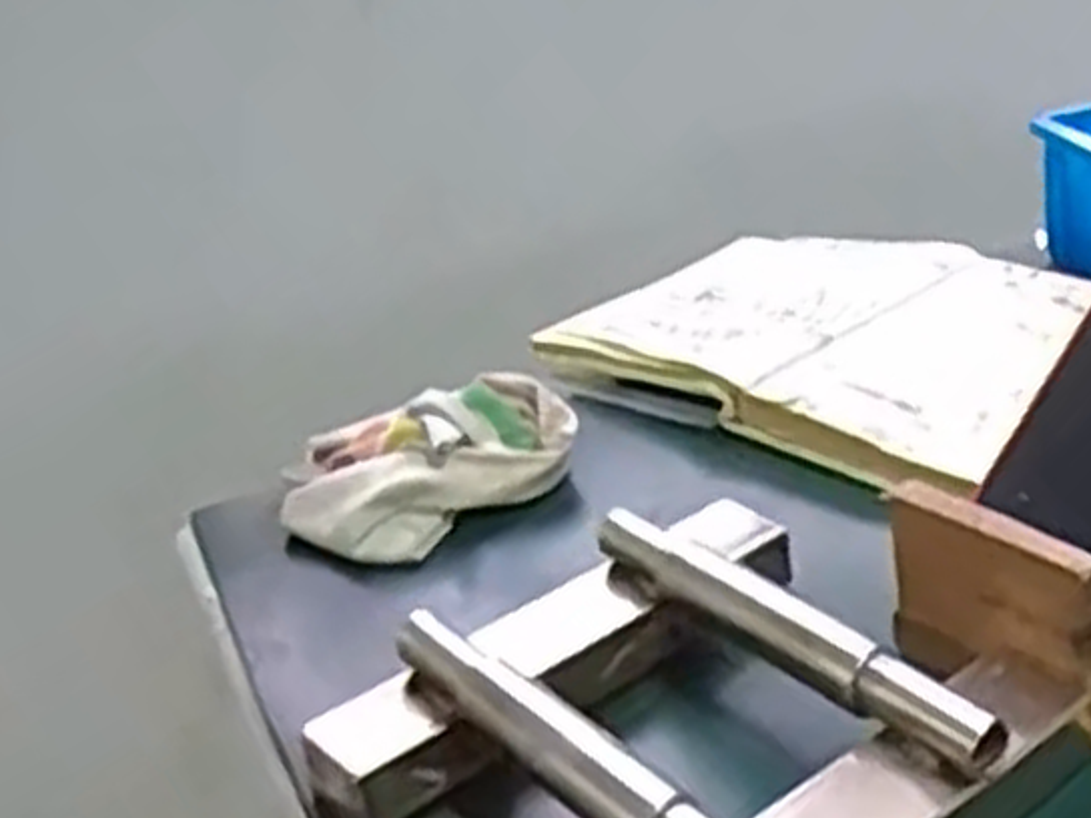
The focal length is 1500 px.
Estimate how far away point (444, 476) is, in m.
0.66
